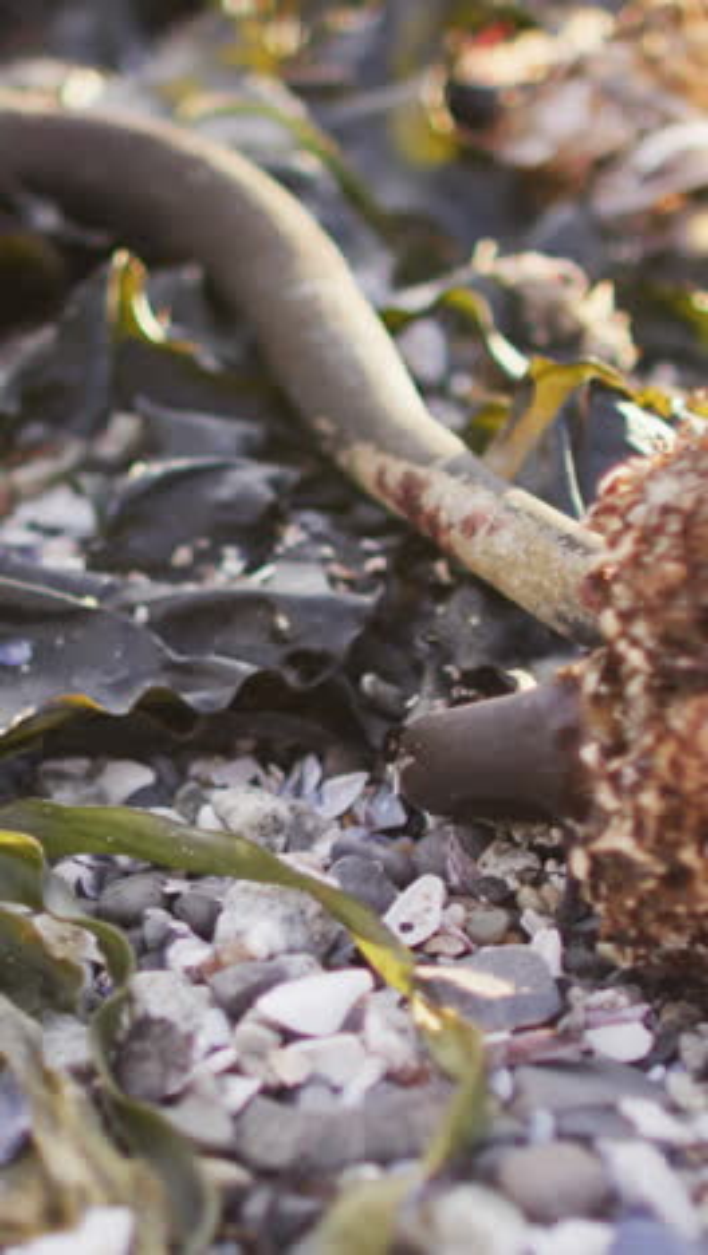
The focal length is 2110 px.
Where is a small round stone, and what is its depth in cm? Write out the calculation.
Pixel: (553, 1181)
Opposite edges: (497, 1173), (610, 1191)
Size in the image = sqrt((610 - 497)^2 + (1191 - 1173)^2) = 114 px
Real size ≈ 1.7 cm
Distance = focal length * real size / size in the image = 2110 * 1.7 / 114 = 31.5 cm
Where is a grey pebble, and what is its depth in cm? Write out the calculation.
Pixel: (339, 1130)
Opposite edges: (237, 1146), (441, 1114)
Size in the image = sqrt((441 - 237)^2 + (1146 - 1114)^2) = 206 px
Real size ≈ 3.3 cm
Distance = focal length * real size / size in the image = 2110 * 3.3 / 206 = 33.8 cm
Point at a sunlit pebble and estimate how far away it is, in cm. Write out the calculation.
Pixel: (315, 1001)
Opposite edges: (261, 1014), (371, 985)
Size in the image = sqrt((371 - 261)^2 + (1014 - 985)^2) = 114 px
Real size ≈ 2.0 cm
Distance = focal length * real size / size in the image = 2110 * 2.0 / 114 = 37.0 cm
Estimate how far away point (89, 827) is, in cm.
39.9
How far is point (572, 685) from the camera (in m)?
0.370
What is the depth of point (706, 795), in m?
0.346
